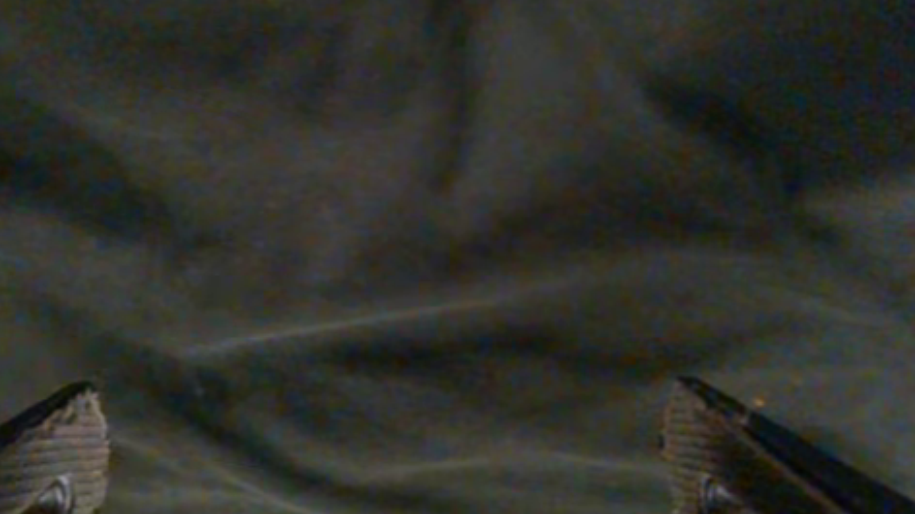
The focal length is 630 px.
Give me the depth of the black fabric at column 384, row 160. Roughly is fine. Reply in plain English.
Its depth is about 20 cm.
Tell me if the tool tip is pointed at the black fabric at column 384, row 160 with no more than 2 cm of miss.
yep
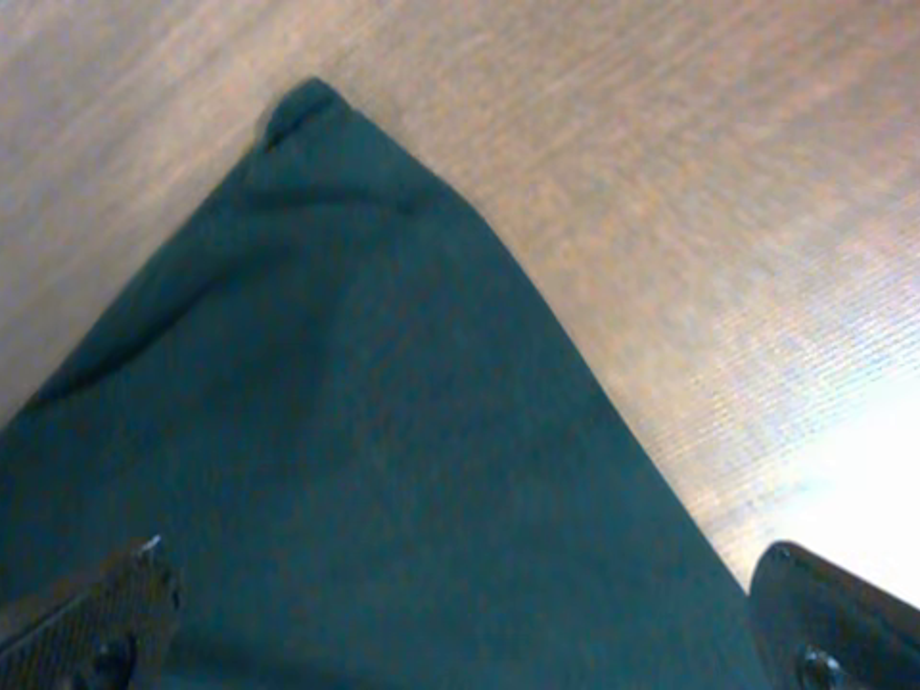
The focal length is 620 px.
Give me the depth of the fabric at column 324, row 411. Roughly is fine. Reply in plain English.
Its depth is about 28 cm.
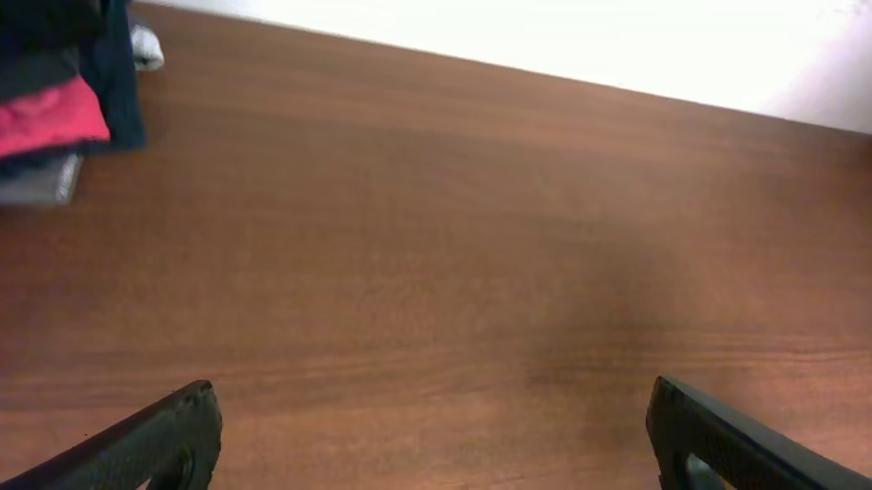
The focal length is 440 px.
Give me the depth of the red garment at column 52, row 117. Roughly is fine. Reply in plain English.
Its depth is about 30 cm.
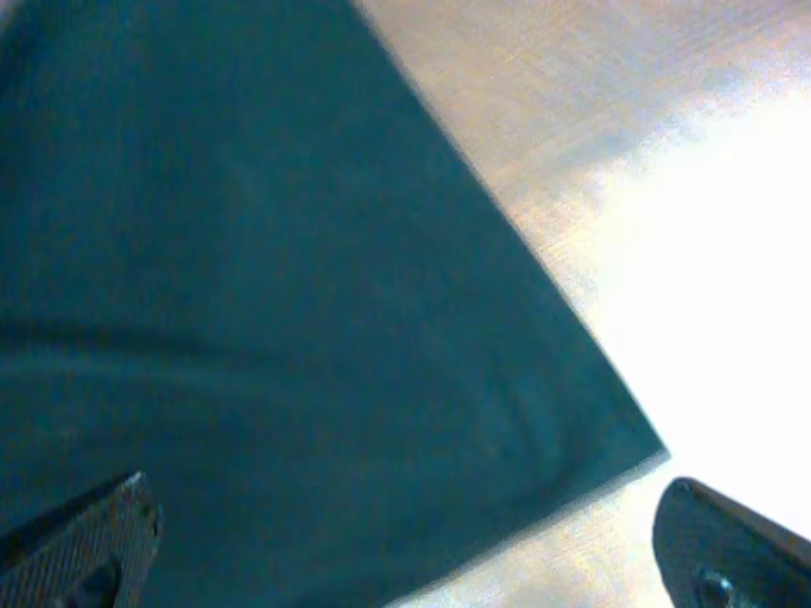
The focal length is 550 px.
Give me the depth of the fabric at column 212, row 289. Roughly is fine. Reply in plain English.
Its depth is about 30 cm.
